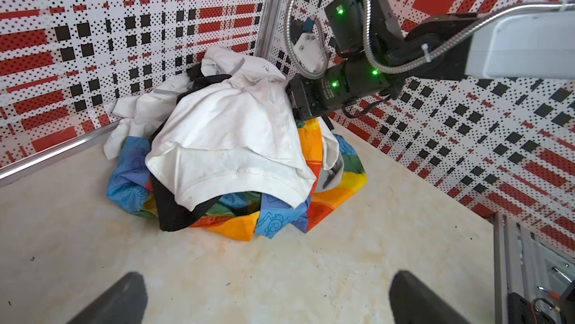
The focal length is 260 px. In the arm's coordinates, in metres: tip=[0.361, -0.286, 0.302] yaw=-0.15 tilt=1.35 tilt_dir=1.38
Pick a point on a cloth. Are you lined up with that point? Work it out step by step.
Cloth: at (240, 223)
Going straight down, the gripper lands: below the image
Error right in the image: about 0.008 m
Error up in the image: about 0.175 m
Image right, in the arm's axes = (cos(yaw), sin(yaw)) = (cos(-0.15), sin(-0.15)) = (0.989, -0.149)
Image up, in the arm's axes = (-sin(yaw), cos(yaw)) = (0.149, 0.989)
Move = error right * image right + error up * image up = 0.008 * (0.989, -0.149) + 0.175 * (0.149, 0.989) = (0.034, 0.172) m
Target = tip + move = (0.361, -0.286) + (0.034, 0.172) = (0.395, -0.114) m
Length of the move = sqrt(0.034^2 + 0.172^2) = 0.175 m
Lined up (within 0.02 m)? 0.175 >= 0.02, so no
